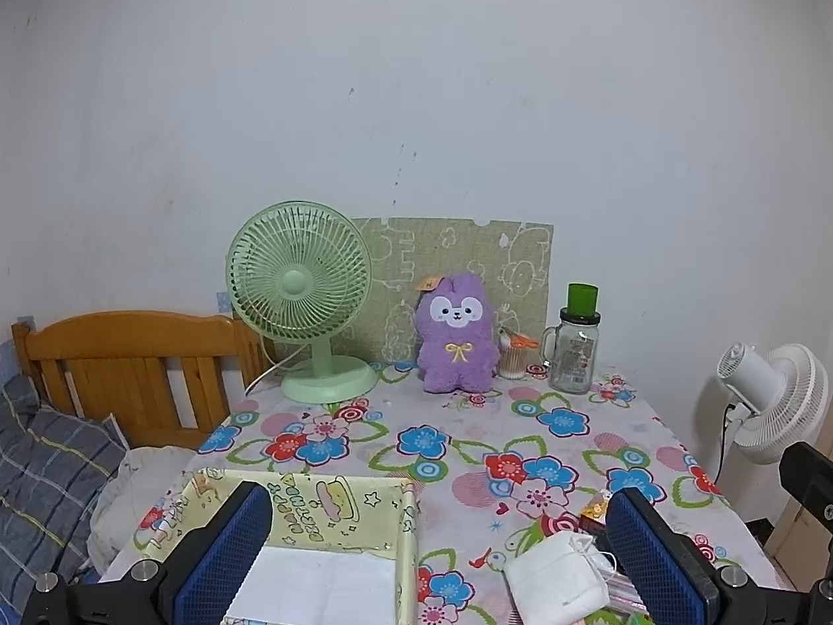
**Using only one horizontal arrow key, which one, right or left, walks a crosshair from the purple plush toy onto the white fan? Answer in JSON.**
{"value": "right"}

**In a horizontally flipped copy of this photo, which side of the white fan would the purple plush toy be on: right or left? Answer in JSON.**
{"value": "right"}

